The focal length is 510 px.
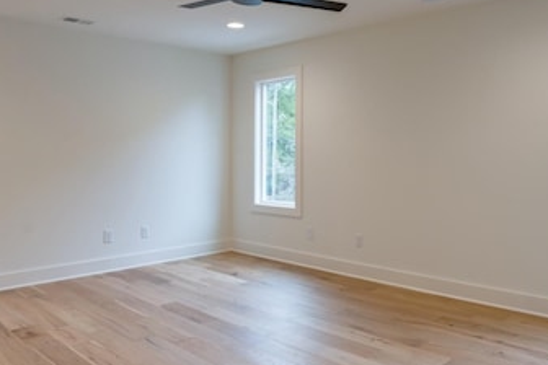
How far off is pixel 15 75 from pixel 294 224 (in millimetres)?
3151

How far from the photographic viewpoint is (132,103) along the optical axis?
5.92m

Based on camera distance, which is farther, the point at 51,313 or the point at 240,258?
the point at 240,258

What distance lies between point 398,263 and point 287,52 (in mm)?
2755

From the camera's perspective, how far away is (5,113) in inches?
202

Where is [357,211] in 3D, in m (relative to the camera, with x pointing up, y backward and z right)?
(-0.29, -5.21, 0.89)

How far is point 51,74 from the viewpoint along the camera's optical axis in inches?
212

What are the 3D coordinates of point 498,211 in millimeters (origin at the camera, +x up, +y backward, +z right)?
(-237, -4031, 1867)

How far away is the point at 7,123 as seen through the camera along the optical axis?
515cm

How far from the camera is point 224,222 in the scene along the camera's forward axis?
6.79 metres

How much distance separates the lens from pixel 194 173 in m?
6.49

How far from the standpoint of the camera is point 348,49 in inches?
207

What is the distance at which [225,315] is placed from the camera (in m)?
4.07

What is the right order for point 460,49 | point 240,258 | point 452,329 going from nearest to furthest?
1. point 452,329
2. point 460,49
3. point 240,258

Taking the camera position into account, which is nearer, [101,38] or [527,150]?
[527,150]

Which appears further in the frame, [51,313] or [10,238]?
[10,238]

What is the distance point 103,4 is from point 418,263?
3596 mm

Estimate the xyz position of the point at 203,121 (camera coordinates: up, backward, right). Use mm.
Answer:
(767, -6530, -852)

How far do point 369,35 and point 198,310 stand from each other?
3.07 meters

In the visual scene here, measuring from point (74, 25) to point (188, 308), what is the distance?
10.1ft

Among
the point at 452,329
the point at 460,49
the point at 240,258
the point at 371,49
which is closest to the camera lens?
the point at 452,329

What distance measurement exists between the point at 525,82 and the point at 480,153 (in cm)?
69

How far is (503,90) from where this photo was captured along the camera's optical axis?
13.1 feet
